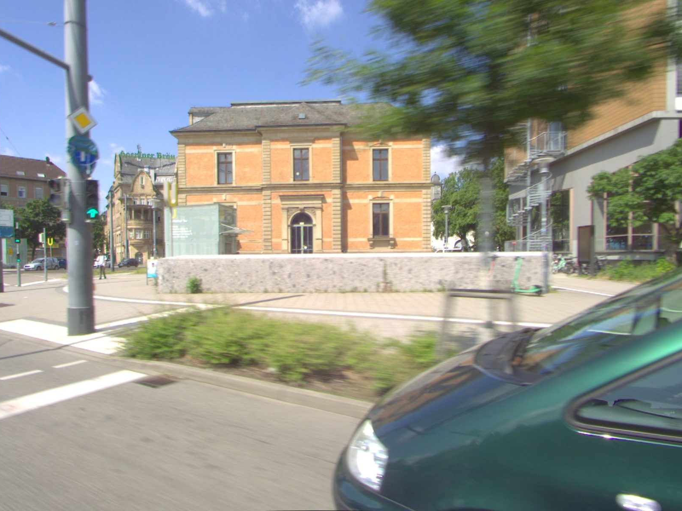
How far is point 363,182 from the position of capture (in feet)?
108

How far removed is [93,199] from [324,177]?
2471 cm

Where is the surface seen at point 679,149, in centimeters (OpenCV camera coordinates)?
(1467, -442, 1927)

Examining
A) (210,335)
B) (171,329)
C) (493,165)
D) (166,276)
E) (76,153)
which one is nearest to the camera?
(493,165)

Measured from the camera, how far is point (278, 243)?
32212mm

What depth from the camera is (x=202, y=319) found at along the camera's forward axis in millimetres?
7214

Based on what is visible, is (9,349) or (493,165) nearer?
(493,165)

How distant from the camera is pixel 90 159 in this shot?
8509mm

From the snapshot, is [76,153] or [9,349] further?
[76,153]

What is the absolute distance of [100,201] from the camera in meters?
8.41

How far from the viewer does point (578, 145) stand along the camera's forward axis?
4.71 meters

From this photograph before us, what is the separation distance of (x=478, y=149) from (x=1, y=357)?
25.3 feet

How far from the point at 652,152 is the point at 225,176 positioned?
3101 cm

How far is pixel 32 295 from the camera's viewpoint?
629 inches

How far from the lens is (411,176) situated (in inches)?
1301

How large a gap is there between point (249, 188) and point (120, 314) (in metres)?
23.0

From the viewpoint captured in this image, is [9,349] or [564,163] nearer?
[9,349]

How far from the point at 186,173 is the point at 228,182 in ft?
11.0

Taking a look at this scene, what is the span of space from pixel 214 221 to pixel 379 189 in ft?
46.2

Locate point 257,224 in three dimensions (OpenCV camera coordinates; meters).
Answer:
(-6.70, -2.35, 32.98)

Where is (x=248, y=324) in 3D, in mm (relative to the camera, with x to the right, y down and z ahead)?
(-1341, 953, 5950)

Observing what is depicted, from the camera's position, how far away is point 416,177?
1299 inches

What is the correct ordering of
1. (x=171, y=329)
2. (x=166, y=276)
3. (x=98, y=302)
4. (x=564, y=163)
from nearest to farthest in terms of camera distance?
(x=171, y=329) → (x=98, y=302) → (x=166, y=276) → (x=564, y=163)
